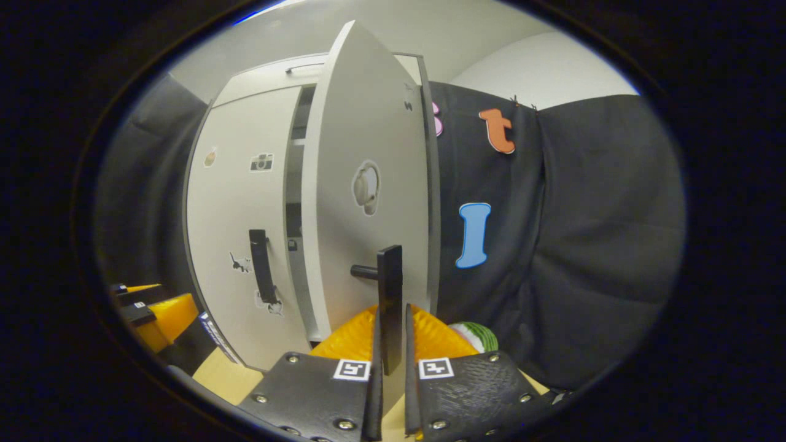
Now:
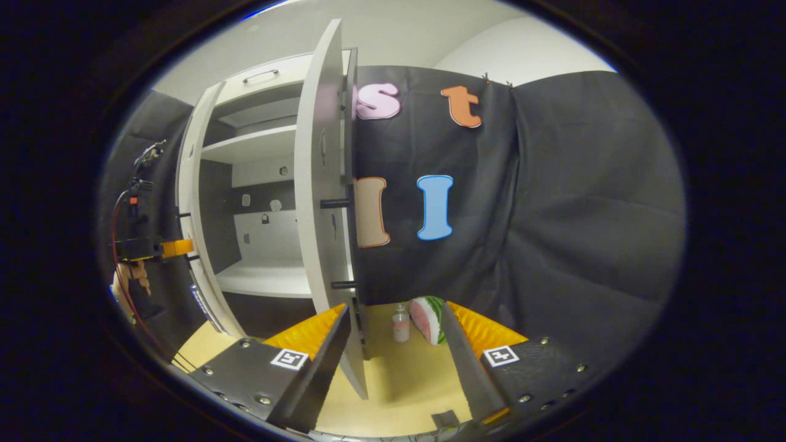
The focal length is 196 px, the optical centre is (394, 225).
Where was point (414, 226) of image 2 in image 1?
[452, 255]
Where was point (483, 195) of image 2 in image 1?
[515, 221]
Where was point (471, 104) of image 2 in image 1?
[506, 129]
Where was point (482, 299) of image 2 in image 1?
[505, 320]
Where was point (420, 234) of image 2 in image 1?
[458, 263]
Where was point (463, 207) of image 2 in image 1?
[498, 235]
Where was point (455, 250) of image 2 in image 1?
[488, 276]
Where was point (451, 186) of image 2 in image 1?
[489, 213]
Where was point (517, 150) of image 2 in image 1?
[543, 176]
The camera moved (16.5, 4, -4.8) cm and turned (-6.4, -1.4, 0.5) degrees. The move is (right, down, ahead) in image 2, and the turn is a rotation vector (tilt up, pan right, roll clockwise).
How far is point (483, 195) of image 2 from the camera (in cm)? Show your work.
In image 1: (515, 221)
Lens distortion: too large to triangulate
Estimated depth ≈ 75.9 cm
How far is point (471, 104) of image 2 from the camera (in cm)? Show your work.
In image 1: (506, 129)
Lens distortion: too large to triangulate
Estimated depth ≈ 64.3 cm
